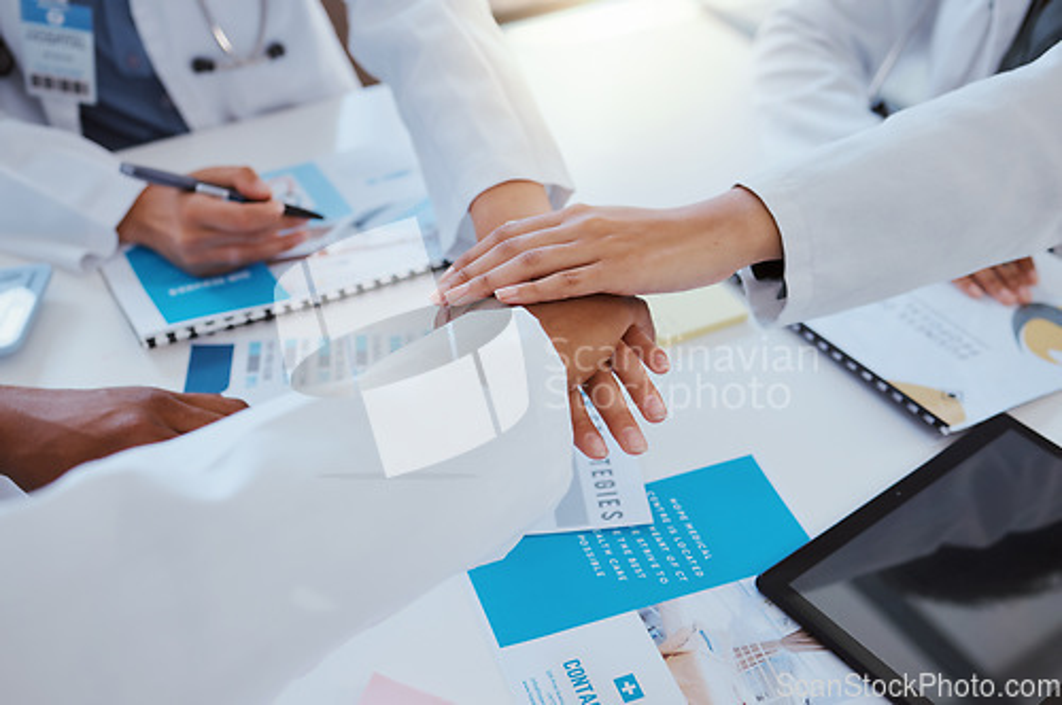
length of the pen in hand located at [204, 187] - 6.3 inches
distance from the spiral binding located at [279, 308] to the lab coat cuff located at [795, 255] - 14.2 inches
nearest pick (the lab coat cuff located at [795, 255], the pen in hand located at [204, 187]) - the lab coat cuff
